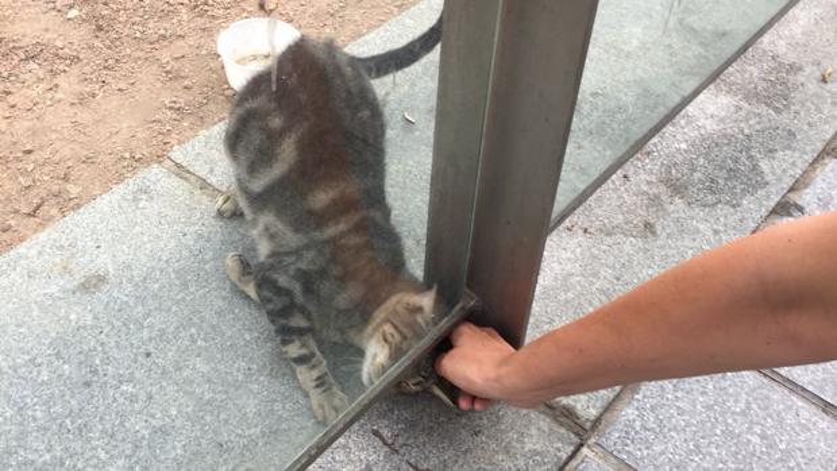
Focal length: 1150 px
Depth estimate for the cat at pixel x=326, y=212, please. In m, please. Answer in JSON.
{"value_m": 1.36}
